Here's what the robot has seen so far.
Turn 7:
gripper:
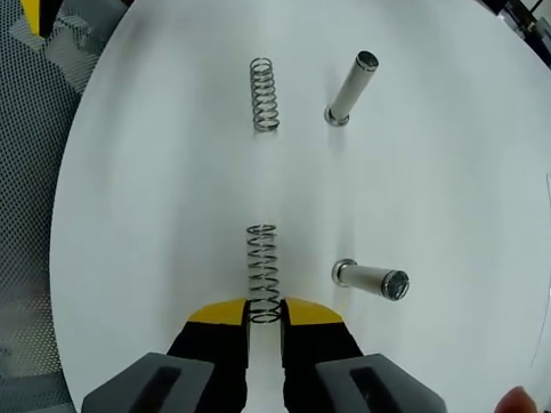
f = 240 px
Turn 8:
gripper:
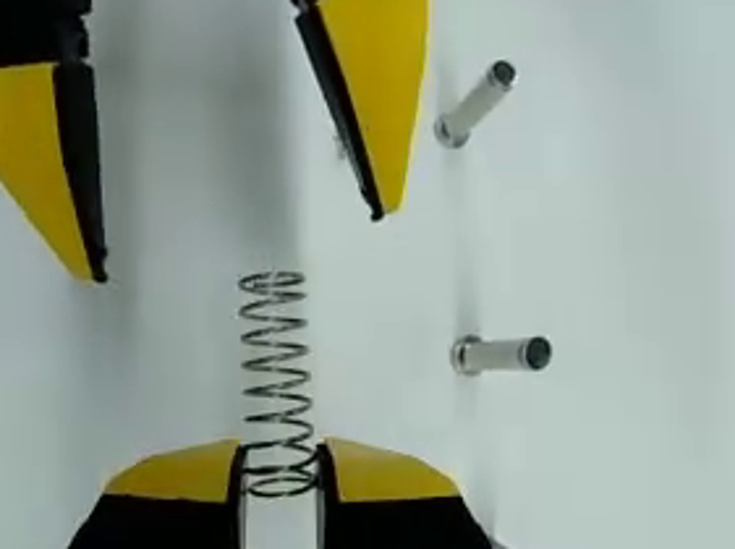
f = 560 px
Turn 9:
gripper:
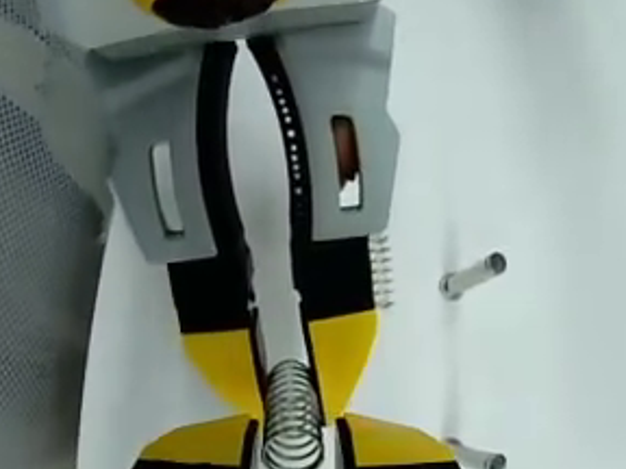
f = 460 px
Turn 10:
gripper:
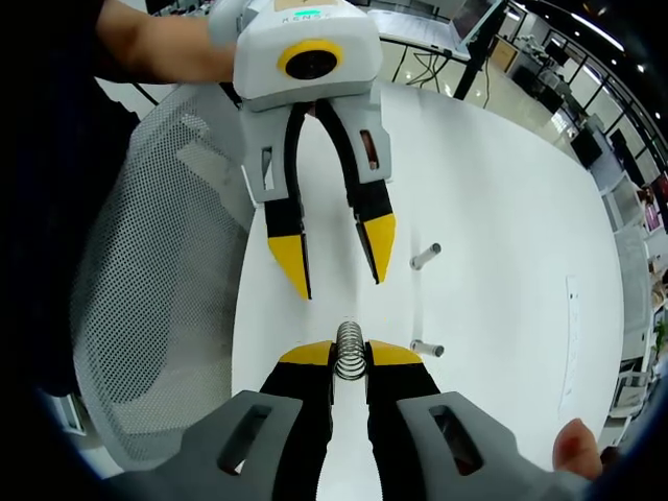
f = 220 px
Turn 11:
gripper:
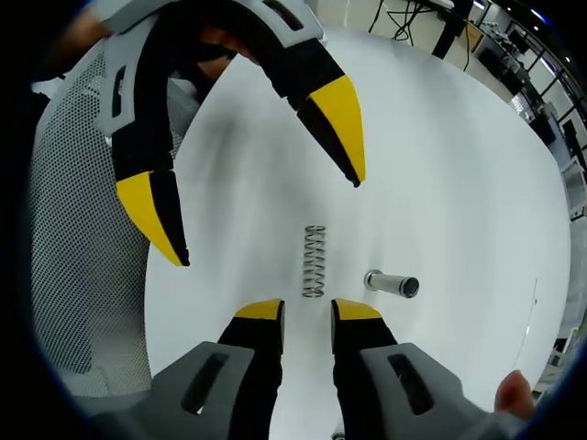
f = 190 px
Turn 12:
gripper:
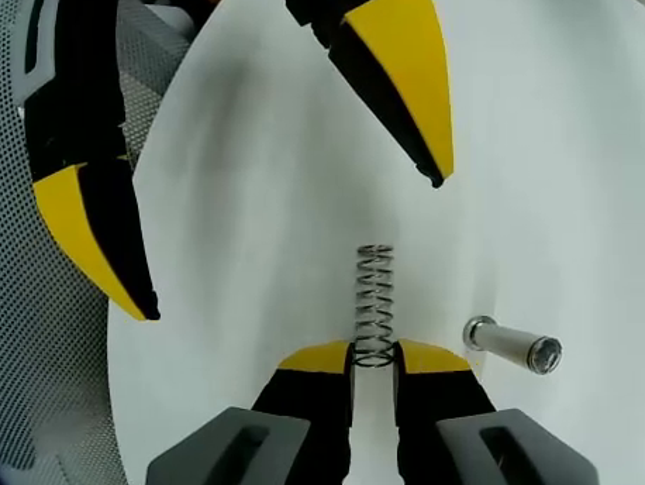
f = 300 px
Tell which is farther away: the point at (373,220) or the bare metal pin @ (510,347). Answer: the point at (373,220)
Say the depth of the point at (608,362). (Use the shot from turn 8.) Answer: 0.250 m
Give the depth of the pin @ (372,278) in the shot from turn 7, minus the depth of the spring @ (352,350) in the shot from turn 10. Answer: -0.021 m
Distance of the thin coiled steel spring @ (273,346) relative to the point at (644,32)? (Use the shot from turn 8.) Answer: 0.288 m
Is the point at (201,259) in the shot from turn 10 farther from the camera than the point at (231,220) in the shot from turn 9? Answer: yep
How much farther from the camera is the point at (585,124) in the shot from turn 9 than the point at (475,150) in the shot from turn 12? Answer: 0.205 m
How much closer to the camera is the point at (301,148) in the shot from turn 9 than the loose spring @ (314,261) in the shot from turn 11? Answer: 0.020 m
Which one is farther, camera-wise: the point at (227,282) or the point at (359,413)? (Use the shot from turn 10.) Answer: the point at (227,282)
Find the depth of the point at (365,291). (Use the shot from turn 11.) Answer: 0.136 m
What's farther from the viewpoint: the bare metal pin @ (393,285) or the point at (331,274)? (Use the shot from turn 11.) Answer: the point at (331,274)
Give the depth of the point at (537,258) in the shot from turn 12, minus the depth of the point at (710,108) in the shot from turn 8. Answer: -0.182 m
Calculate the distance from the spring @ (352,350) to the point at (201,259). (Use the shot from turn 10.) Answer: 0.211 m
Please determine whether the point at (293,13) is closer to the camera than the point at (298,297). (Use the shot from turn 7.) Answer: nope
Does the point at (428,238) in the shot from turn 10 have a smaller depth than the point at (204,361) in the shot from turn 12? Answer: nope
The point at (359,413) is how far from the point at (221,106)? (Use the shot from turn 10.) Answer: 0.397 m
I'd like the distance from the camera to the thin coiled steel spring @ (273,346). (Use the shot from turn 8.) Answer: 0.214 m
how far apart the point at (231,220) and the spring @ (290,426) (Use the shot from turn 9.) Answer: 0.060 m
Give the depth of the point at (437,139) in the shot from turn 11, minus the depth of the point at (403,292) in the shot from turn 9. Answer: -0.096 m
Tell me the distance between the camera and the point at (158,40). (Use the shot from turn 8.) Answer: 0.222 m
